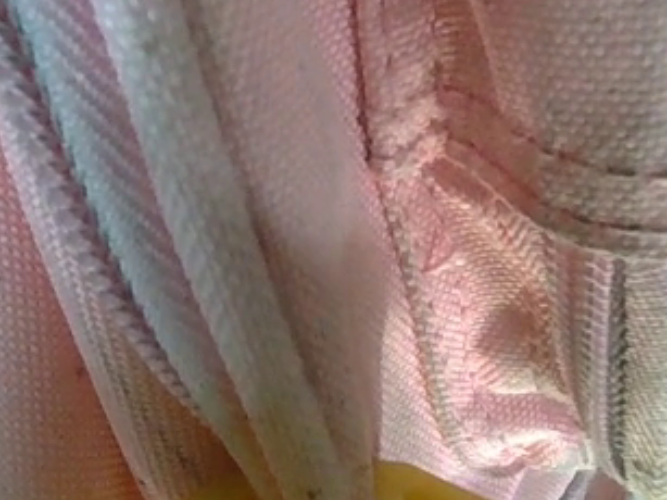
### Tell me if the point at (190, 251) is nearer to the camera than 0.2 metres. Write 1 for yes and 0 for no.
1

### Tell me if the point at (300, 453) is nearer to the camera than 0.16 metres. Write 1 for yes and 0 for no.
1

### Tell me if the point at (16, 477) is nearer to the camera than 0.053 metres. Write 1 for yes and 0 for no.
0

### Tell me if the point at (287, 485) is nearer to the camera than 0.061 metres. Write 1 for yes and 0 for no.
0

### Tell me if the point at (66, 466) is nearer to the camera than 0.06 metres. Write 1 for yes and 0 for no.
0

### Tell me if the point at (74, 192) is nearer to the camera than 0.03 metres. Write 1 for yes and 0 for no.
0

